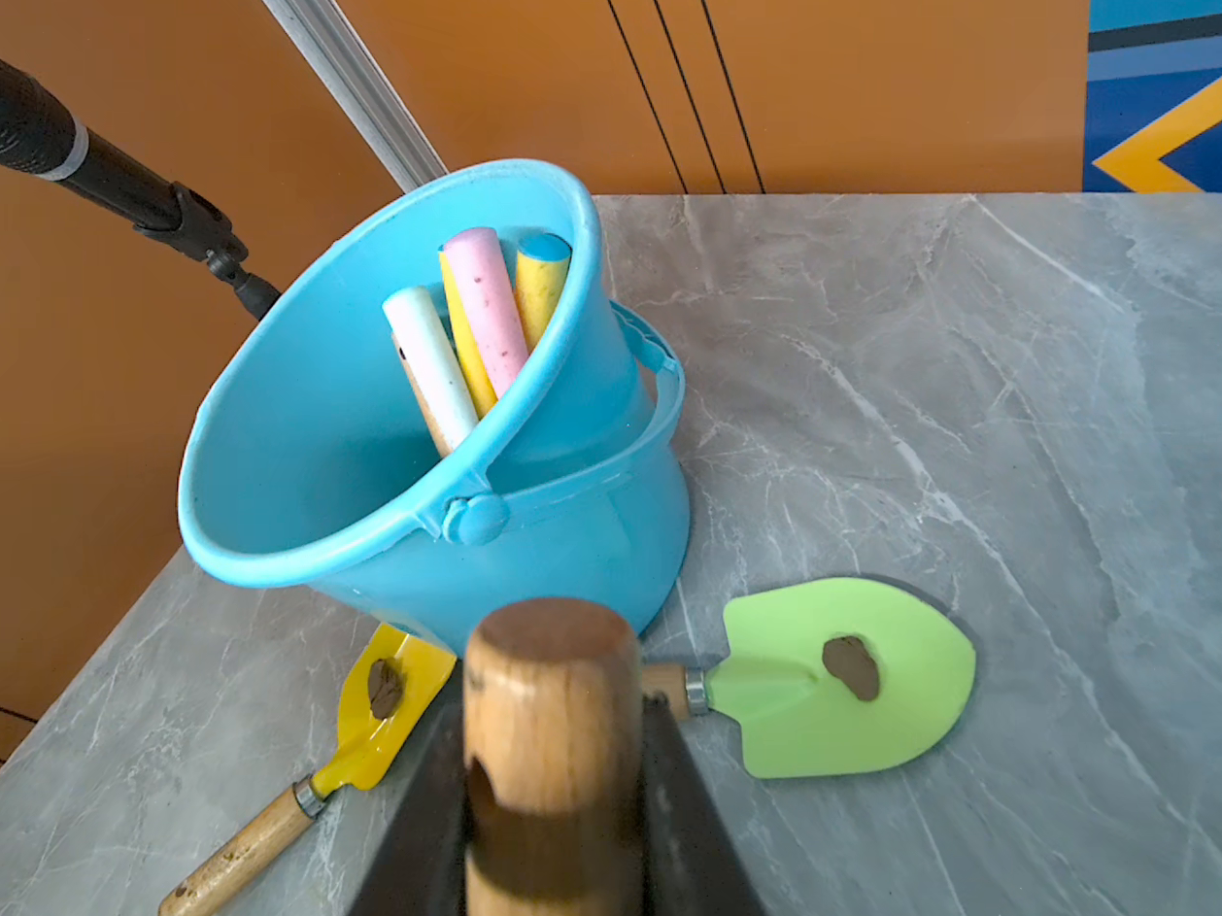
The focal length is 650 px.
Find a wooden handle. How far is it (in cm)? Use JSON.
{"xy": [551, 663], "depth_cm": 7.1}
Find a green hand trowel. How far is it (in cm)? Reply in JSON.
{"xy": [829, 720], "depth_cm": 26.7}
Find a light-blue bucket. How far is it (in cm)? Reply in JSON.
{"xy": [323, 497], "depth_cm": 33.8}
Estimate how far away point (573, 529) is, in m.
0.253
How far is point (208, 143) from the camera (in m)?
0.621
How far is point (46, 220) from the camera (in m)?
0.546
